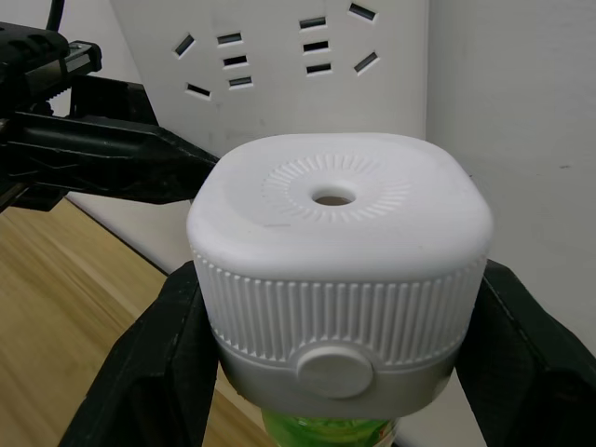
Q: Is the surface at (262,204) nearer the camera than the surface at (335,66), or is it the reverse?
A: Of the surface at (262,204) and the surface at (335,66), the lower depth value goes to the surface at (262,204).
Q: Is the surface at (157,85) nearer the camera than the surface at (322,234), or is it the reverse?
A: Of the surface at (157,85) and the surface at (322,234), the lower depth value goes to the surface at (322,234).
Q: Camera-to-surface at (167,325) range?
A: Along the camera's viewing axis, the surface at (167,325) is 6.6 cm out.
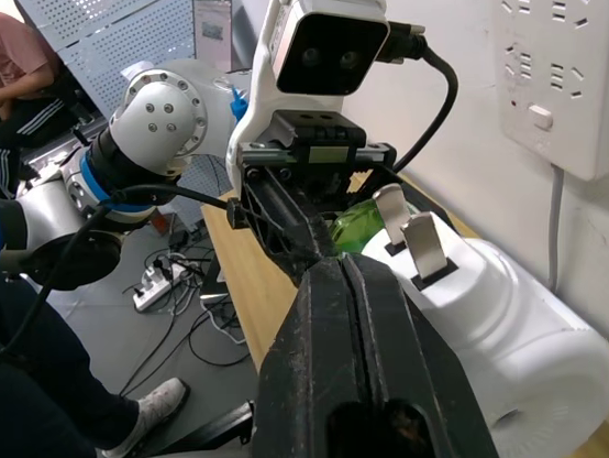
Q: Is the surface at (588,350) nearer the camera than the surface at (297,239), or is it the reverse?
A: Of the surface at (588,350) and the surface at (297,239), the lower depth value goes to the surface at (588,350).
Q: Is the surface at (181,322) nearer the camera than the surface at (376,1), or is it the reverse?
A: Of the surface at (181,322) and the surface at (376,1), the lower depth value goes to the surface at (376,1).
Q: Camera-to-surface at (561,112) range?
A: Along the camera's viewing axis, the surface at (561,112) is 25.2 cm out.
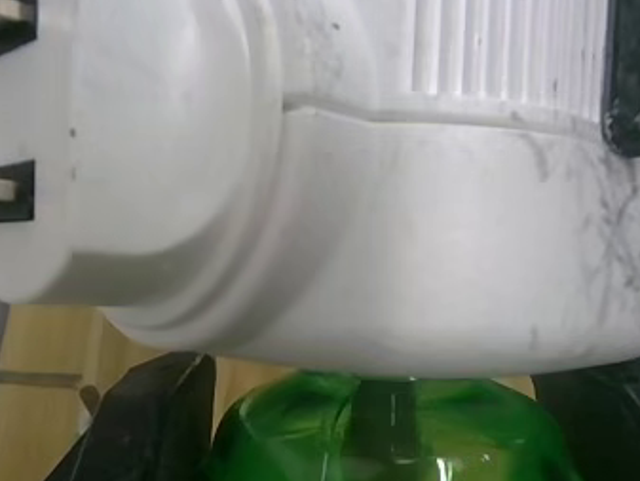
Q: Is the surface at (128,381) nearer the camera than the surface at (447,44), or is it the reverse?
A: Of the surface at (128,381) and the surface at (447,44), the lower depth value goes to the surface at (447,44).
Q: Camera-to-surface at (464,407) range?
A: Along the camera's viewing axis, the surface at (464,407) is 7.1 cm out.
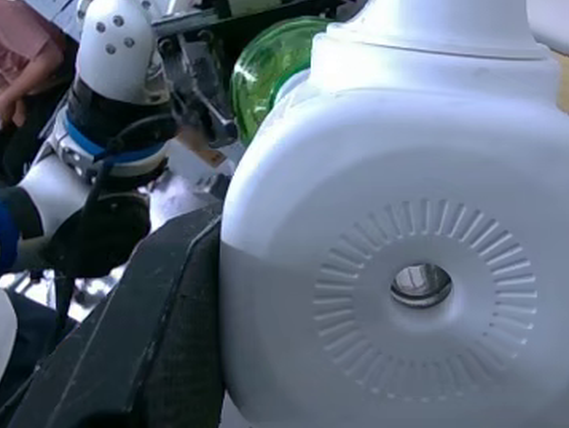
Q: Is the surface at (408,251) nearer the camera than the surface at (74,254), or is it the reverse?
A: Of the surface at (408,251) and the surface at (74,254), the lower depth value goes to the surface at (408,251).
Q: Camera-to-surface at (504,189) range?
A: Along the camera's viewing axis, the surface at (504,189) is 7.7 cm out.
